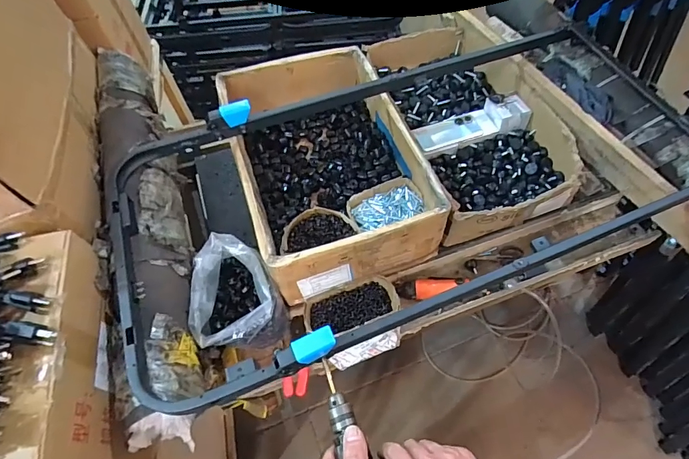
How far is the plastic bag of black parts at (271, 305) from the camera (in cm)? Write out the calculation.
Opposite edges: (230, 234), (231, 346)
True size ≈ 20.6 cm
Size in the image = √((231 - 230)² + (346 - 234)²) = 112 px
Focal length ≈ 400 px
Distance = focal length · true size / size in the image = 400 · 20.6 / 112 = 73.6 cm
